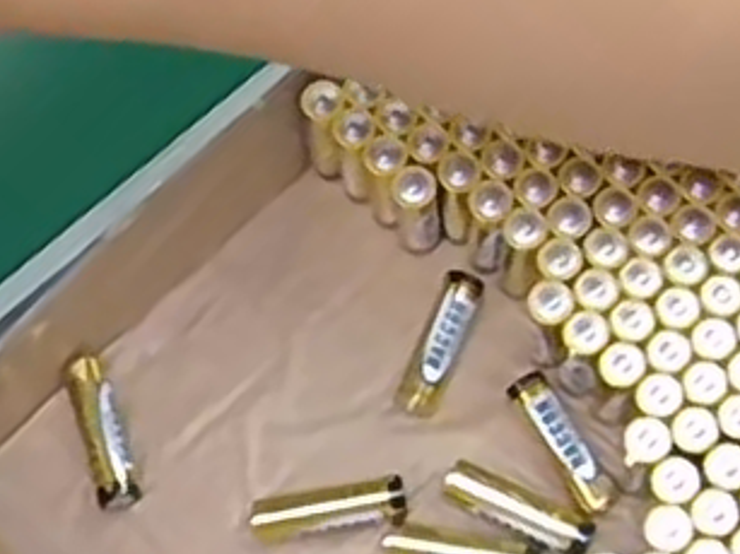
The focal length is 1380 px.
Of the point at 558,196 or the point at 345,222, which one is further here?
the point at 345,222

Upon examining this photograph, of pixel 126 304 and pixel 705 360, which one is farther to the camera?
pixel 126 304

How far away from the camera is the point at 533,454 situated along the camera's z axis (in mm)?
446

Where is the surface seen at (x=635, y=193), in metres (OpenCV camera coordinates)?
(0.082, -0.026, 0.424)

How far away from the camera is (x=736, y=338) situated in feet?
1.34

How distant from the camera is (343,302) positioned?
0.47 m

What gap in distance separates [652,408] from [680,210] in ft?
0.21

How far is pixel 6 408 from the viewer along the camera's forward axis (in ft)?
1.47

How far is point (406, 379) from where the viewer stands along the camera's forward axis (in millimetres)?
458

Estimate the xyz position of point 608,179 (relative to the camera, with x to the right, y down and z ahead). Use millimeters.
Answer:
(74, -30, 426)

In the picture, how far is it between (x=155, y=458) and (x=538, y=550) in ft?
0.42

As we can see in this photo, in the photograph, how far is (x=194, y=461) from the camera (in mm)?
452

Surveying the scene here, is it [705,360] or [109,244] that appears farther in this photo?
[109,244]

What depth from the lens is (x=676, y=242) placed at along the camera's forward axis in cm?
41.9

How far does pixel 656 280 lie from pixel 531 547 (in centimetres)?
9.2

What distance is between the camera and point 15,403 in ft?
1.48

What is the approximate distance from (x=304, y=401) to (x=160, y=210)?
8.0 cm

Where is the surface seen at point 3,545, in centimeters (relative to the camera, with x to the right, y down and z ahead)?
(-11.7, 8.6, 44.4)

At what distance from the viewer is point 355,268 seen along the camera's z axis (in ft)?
1.54

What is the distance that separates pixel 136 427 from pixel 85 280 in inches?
2.01

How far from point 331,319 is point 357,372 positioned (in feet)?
0.07
